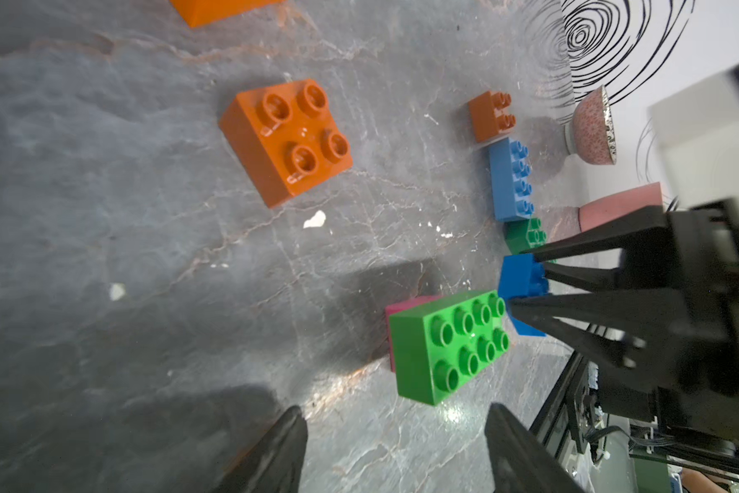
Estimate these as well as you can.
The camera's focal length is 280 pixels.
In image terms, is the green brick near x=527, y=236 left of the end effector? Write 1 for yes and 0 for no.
0
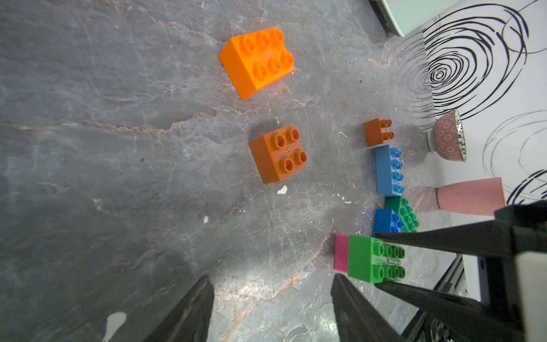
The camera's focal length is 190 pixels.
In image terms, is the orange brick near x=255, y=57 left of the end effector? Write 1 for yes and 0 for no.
1
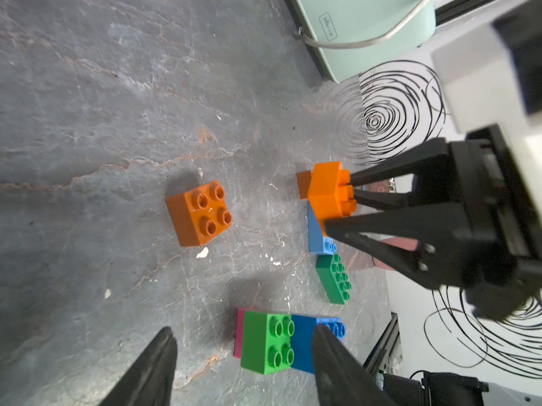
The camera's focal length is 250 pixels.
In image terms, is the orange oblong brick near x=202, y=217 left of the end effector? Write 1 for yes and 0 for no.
1
